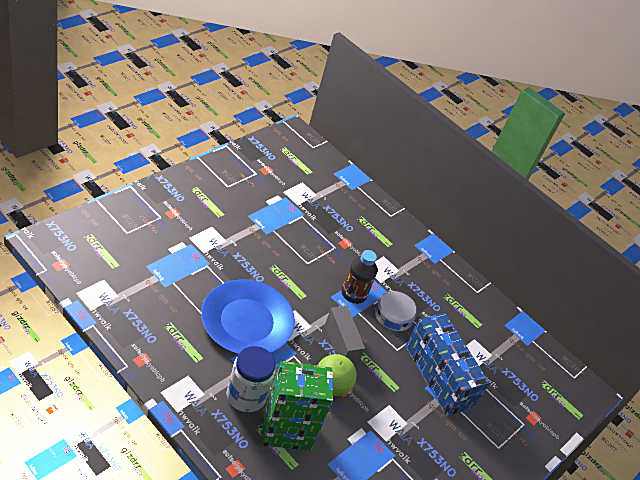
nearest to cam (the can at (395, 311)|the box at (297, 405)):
The box
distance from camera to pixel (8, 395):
7.7 feet
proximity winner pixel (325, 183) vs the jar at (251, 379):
The jar at (251, 379)
